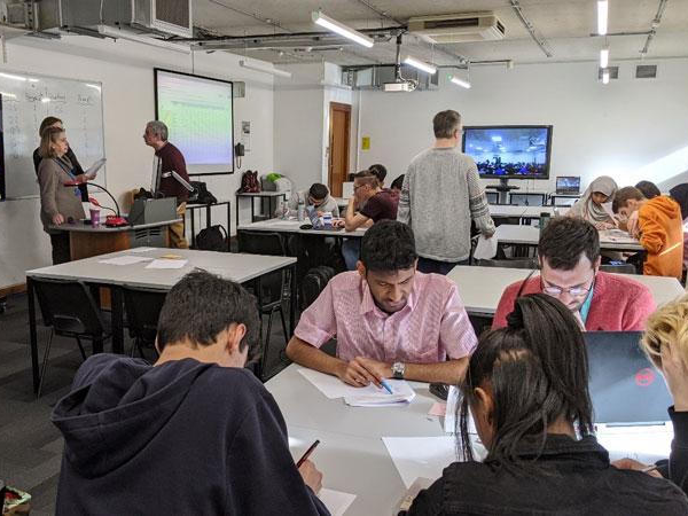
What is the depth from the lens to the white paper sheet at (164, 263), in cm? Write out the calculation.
Edges: (147, 264), (187, 264)
Physical size across the line of sight ≈ 25.7 cm
Apparent size = 187 − 147 = 40 px
Focal length ≈ 660 px
Distance from the camera = focal length × physical size / apparent size = 660 × 25.7 / 40 = 424.1 cm
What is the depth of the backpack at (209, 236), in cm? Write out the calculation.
Edges: (194, 238), (229, 238)
Physical size across the line of sight ≈ 32.5 cm
Apparent size = 229 − 194 = 35 px
Distance from the camera = focal length × physical size / apparent size = 660 × 32.5 / 35 = 612.9 cm
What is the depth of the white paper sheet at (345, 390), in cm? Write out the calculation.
Edges: (297, 372), (411, 388)
Physical size across the line of sight ≈ 38.4 cm
Apparent size = √((411 − 297)² + (388 − 372)²) = 115 px
Distance from the camera = focal length × physical size / apparent size = 660 × 38.4 / 115 = 220.4 cm
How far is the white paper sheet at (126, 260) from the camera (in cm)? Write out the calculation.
Edges: (100, 263), (151, 257)
Physical size across the line of sight ≈ 34.6 cm
Apparent size = √((151 − 100)² + (263 − 257)²) = 51 px
Distance from the camera = focal length × physical size / apparent size = 660 × 34.6 / 51 = 447.8 cm
